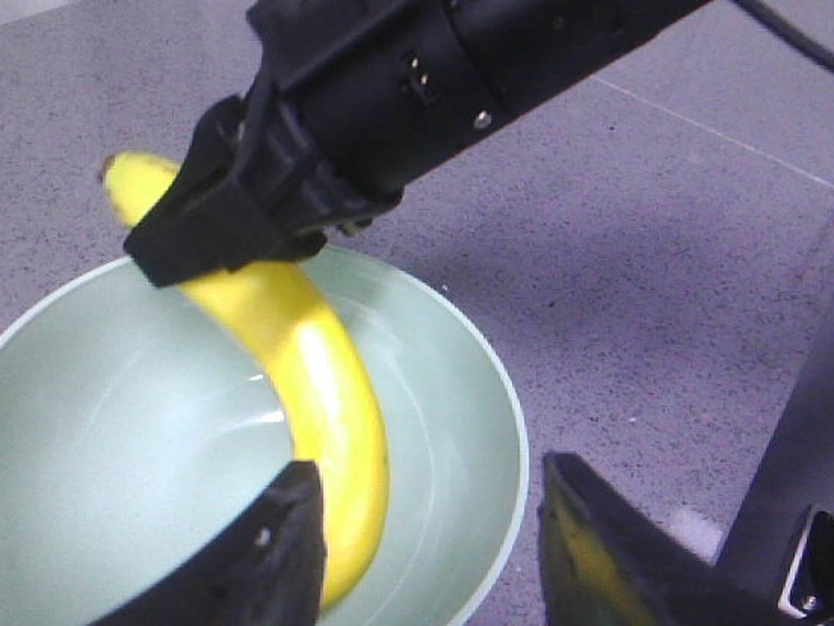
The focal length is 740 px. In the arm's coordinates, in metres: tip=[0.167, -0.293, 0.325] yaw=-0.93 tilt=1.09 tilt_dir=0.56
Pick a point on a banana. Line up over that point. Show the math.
Banana: at (268, 303)
Going straight down, the gripper lands: below the image
Error right in the image ≈ -0.042 m
Error up in the image ≈ 0.138 m
Image right, in the arm's axes = (cos(yaw), sin(yaw)) = (cos(-0.93), sin(-0.93)) = (0.598, -0.802)
Image up, in the arm's axes = (-sin(yaw), cos(yaw)) = (0.802, 0.598)
Move = error right * image right + error up * image up = -0.042 * (0.598, -0.802) + 0.138 * (0.802, 0.598) = (0.086, 0.116) m
Goal = tip + move = (0.167, -0.293) + (0.086, 0.116) = (0.253, -0.177) m
Length of the move = sqrt(0.086^2 + 0.116^2) = 0.144 m
Lined up before moving (within 0.02 m)? 0.144 >= 0.02, so no
